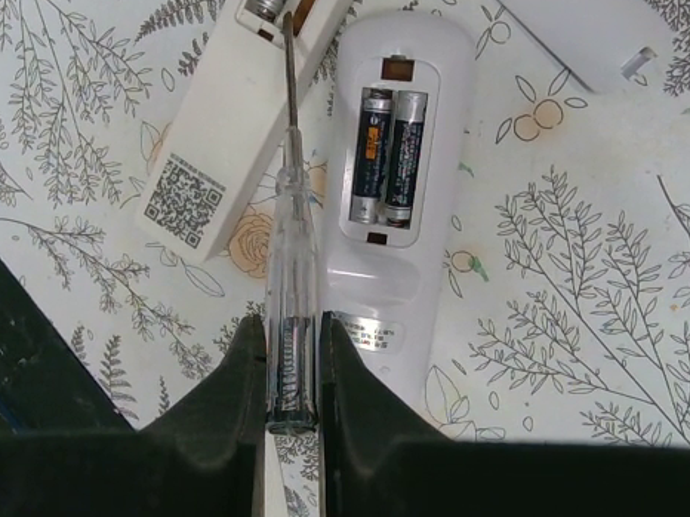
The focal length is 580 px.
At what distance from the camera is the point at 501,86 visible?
0.655ft

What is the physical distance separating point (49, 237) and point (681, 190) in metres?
0.255

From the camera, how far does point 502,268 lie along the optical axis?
21.6cm

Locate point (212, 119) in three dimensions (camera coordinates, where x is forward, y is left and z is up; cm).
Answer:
(20.5, 4.7, 5.0)

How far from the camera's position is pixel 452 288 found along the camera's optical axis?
22.2cm

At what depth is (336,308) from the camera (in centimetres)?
21.2

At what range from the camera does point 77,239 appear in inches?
10.10

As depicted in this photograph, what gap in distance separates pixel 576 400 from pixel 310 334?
0.138 meters

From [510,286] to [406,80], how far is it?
3.30 inches

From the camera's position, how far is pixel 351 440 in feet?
0.243

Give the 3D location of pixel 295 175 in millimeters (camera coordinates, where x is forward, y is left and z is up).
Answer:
(156, 14, 22)

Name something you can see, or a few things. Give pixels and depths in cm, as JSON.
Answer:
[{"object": "bench", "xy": [600, 369], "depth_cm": 21.8}, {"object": "cream remote", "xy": [218, 139], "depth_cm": 20.6}, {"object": "white remote", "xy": [385, 302], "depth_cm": 20.7}, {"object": "white cover", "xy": [570, 0], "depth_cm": 18.2}, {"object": "screwdriver", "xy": [290, 339], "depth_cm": 12.5}, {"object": "batteries", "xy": [373, 159], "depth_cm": 19.6}]

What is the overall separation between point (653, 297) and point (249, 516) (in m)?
0.178

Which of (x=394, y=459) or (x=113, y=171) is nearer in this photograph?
(x=394, y=459)

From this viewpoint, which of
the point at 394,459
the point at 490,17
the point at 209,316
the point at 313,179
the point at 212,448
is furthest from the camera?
the point at 209,316

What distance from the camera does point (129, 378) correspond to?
0.271m

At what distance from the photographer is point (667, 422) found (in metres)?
0.217

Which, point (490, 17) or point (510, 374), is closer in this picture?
point (490, 17)
